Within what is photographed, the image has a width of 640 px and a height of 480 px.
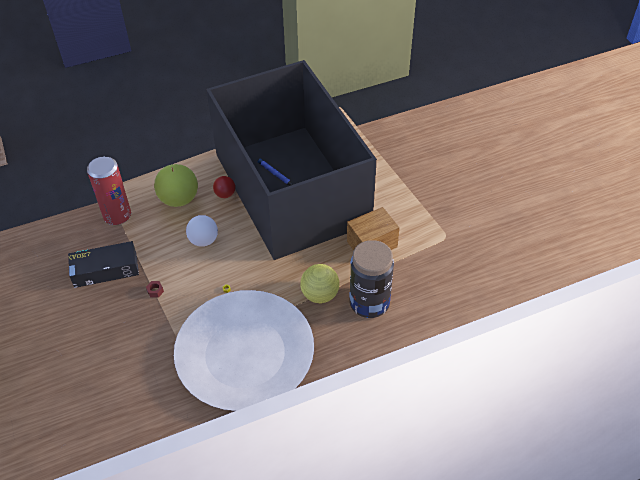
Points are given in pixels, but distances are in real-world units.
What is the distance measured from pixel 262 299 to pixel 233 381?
0.510 ft

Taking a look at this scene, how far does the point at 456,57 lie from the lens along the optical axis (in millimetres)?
2900

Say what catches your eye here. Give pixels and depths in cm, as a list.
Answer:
- jar (371, 279): 123.0 cm
- ball (224, 187): 146.7 cm

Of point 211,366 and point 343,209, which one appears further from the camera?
point 343,209

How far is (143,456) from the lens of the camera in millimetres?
847

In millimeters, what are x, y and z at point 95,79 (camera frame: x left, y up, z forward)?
(820, 586, 2842)

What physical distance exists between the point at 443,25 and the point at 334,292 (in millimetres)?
2005

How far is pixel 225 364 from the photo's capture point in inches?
49.63

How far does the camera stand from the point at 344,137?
141.7cm

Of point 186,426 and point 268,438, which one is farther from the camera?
point 186,426

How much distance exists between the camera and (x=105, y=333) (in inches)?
51.45

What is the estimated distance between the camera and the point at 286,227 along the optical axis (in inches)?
53.10

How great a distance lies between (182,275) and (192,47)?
178.1cm

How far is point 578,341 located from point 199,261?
0.67 metres

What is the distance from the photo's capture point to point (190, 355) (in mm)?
1262

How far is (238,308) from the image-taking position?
4.336 ft

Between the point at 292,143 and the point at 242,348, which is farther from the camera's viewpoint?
the point at 292,143

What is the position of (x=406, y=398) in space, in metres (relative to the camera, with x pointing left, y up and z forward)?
(-0.110, -0.202, 0.990)
